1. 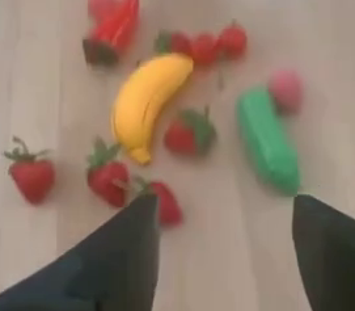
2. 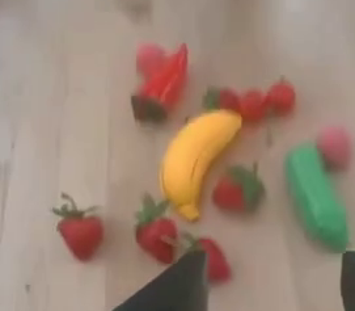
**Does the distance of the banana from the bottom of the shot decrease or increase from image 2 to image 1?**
increase

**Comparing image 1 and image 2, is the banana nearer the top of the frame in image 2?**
no

